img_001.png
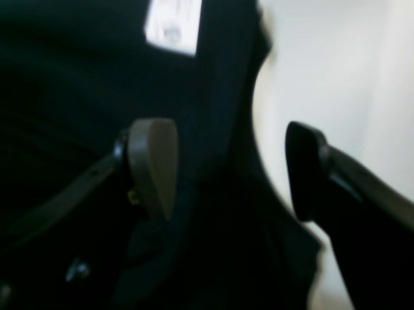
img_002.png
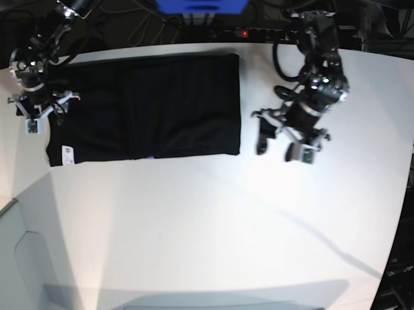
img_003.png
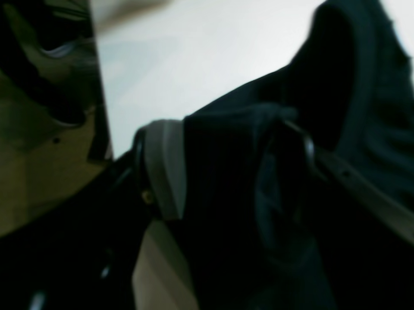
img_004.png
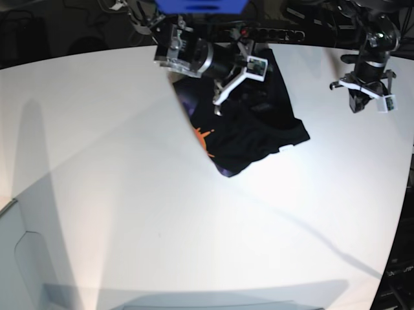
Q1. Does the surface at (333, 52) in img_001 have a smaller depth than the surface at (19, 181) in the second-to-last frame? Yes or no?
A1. yes

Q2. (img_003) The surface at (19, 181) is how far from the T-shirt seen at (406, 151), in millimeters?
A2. 1164 millimeters

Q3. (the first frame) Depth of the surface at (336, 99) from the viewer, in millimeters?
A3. 175 millimeters

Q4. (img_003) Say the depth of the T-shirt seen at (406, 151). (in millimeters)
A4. 183 millimeters

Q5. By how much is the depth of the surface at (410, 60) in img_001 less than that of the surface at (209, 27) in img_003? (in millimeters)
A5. 53 millimeters

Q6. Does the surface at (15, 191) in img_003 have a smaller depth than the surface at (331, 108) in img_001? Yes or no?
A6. no

